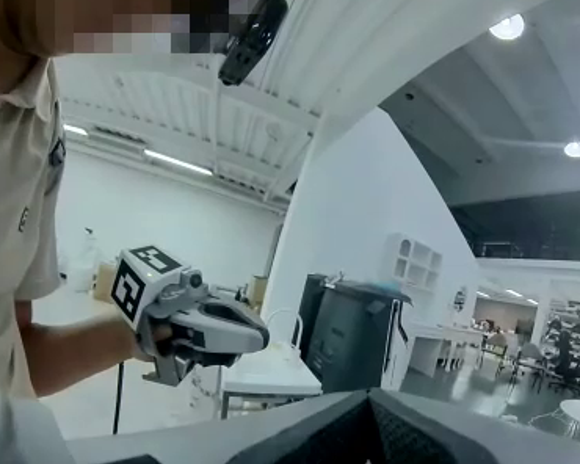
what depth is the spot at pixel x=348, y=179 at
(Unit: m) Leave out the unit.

2.981

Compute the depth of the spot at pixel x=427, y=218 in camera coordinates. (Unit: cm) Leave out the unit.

338.6

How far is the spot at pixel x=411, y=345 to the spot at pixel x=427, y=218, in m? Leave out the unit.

2.071

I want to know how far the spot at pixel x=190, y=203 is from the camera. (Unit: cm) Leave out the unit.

512.4

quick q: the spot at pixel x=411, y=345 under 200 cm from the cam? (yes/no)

No

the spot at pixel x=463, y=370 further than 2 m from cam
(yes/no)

Yes

